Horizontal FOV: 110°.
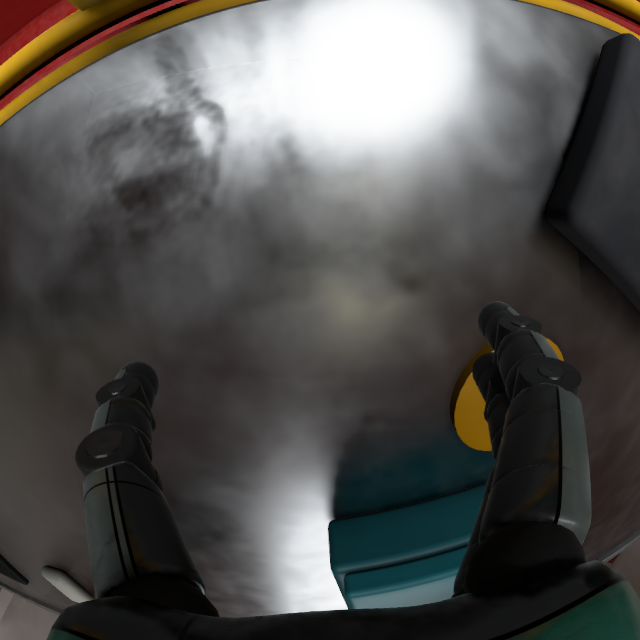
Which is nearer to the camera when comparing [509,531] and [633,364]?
[509,531]

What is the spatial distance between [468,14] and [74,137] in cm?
27.2

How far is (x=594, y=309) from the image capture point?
0.685ft

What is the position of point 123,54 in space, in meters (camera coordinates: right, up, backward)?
(-0.126, 0.170, -0.138)

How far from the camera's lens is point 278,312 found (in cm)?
20.1

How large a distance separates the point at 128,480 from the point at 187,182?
0.540 ft

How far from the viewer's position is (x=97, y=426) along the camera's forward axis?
81 mm

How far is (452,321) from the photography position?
0.207 meters

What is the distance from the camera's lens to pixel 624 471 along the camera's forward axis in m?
0.296

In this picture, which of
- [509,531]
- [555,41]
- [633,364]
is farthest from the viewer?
[633,364]

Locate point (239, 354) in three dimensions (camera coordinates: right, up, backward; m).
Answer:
(-0.052, -0.022, -0.209)

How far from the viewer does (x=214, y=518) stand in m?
0.265

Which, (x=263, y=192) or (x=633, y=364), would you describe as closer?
(x=263, y=192)

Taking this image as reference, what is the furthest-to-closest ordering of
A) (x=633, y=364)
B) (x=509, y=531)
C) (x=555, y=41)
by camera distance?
(x=633, y=364) → (x=555, y=41) → (x=509, y=531)

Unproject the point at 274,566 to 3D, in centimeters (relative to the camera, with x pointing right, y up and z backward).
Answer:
(-5.1, -27.5, -29.8)

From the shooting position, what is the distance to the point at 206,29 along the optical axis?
0.455 feet

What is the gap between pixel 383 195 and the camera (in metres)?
0.179

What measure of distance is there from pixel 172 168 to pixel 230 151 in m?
0.037

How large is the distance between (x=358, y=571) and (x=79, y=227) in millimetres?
322

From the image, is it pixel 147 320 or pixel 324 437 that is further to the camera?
pixel 324 437

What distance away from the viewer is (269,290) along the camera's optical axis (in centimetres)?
19.6

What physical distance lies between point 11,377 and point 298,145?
1.034 ft

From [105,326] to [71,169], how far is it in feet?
0.367
